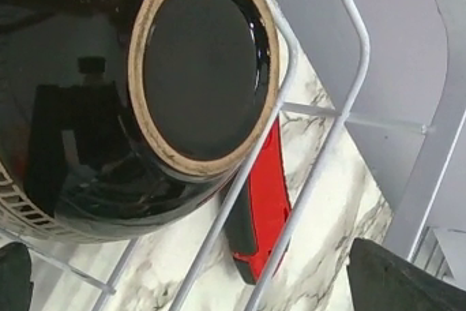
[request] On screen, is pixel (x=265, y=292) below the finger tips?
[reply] Yes.
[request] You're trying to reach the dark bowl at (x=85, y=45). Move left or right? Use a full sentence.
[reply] To bring the tool in line with the dark bowl, nudge it left.
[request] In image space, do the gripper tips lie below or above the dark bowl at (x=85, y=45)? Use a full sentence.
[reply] The gripper tips appear below the dark bowl at (x=85, y=45) in the picture.
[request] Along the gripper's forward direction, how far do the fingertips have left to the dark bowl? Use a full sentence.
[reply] The forward distance from the fingertips along the gripper's axis to the dark bowl is 0.4 inches.
